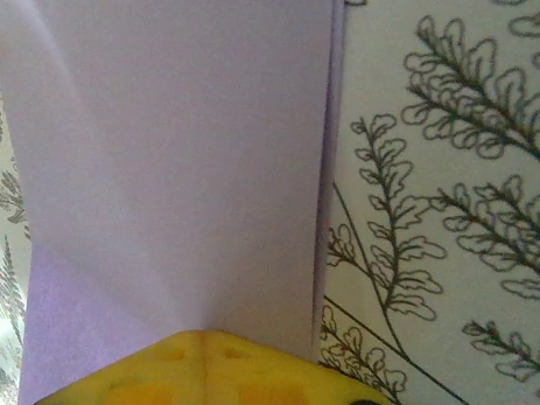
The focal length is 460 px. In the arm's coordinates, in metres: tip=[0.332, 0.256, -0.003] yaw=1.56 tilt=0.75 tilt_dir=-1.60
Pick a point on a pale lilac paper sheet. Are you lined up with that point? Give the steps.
Pale lilac paper sheet: at (160, 26)
Going straight down, the gripper lands at: (210, 350)
Error right in the picture ≈ -0.009 m
Error up in the picture ≈ 0.063 m
Picture right, in the arm's axes = (cos(yaw), sin(yaw)) = (cos(1.56), sin(1.56)) = (0.011, 1.000)
Picture up, in the arm's axes = (-sin(yaw), cos(yaw)) = (-1.000, 0.011)
Move = error right × picture right + error up × picture up = -0.009 × (0.011, 1.000) + 0.063 × (-1.000, 0.011) = (-0.063, -0.008) m
Target = tip + move = (0.332, 0.256) + (-0.063, -0.008) = (0.269, 0.248) m
Length of the move = √((-0.063)² + (-0.008)²) = 0.064 m
Lined up (within 0.02 m)? 0.064 ≥ 0.02, so no
